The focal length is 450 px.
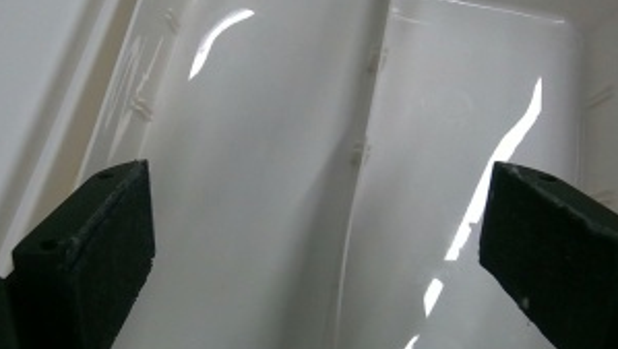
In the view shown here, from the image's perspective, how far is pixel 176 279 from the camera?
0.515 feet

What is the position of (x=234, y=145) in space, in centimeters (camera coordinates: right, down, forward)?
(-2.8, -1.1, 16.9)

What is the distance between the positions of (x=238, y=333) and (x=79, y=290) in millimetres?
96

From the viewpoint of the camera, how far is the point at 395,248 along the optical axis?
0.163 metres

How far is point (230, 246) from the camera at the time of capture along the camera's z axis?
0.526 feet

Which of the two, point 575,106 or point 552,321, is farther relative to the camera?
point 575,106

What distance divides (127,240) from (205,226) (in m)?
0.079

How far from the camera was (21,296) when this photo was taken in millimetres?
64

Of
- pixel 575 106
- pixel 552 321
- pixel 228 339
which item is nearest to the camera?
pixel 552 321

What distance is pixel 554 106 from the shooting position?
177 millimetres

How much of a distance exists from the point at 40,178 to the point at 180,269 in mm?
57

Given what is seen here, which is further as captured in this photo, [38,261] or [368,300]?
[368,300]

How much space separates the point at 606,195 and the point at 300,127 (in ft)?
0.351

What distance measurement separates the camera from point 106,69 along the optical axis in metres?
0.165

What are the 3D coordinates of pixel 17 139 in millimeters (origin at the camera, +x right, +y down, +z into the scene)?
(-95, -11, 139)

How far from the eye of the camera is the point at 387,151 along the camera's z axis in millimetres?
171

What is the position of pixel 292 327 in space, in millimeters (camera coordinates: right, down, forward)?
(-6, 52, 155)

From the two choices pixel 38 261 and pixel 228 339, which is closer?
pixel 38 261

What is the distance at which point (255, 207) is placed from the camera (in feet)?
0.538

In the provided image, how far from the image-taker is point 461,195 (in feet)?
0.552

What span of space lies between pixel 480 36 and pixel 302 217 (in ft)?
0.338

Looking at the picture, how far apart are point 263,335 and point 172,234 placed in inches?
1.88

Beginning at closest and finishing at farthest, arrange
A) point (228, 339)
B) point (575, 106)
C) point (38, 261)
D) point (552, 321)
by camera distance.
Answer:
point (38, 261) < point (552, 321) < point (228, 339) < point (575, 106)
